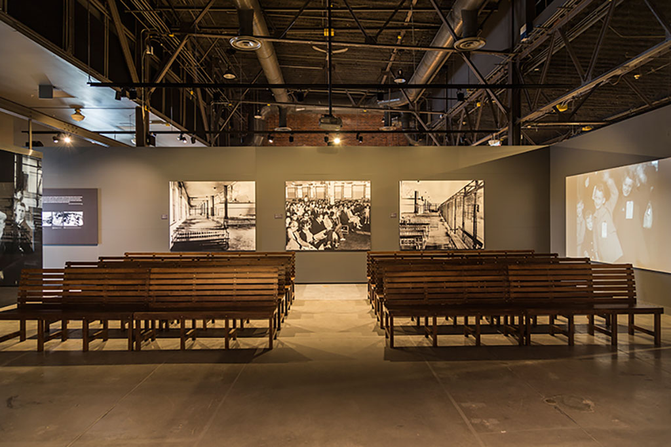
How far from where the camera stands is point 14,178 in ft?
24.6

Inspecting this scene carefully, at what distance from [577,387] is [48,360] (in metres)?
5.24

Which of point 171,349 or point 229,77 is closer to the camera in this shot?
point 171,349

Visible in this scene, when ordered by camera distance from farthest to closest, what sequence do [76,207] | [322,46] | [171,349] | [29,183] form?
[322,46], [76,207], [29,183], [171,349]

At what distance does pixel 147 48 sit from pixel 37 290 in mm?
5834

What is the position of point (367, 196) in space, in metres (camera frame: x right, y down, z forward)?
(0.80, -0.67, 9.70)

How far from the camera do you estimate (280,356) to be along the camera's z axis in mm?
4320

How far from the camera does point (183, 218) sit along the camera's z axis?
968 centimetres

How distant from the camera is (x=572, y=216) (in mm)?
8820

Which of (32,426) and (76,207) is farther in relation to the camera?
(76,207)

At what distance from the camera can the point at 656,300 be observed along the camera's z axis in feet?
21.6

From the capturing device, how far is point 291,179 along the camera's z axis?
969 centimetres

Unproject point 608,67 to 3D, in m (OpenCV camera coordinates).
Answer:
(6.89, -3.94, 9.96)

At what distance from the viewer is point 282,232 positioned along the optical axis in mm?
9688

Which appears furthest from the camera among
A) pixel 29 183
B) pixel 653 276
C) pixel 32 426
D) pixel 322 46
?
pixel 322 46

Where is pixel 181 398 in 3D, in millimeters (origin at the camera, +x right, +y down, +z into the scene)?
(-1273, 1447, 3270)

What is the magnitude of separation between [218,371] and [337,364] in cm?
118

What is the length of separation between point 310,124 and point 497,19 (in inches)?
422

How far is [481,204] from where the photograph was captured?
31.8 feet

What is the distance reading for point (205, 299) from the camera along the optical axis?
16.1 ft

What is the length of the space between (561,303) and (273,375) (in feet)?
12.0

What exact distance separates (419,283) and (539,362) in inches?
60.2

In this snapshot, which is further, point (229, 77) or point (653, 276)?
point (229, 77)
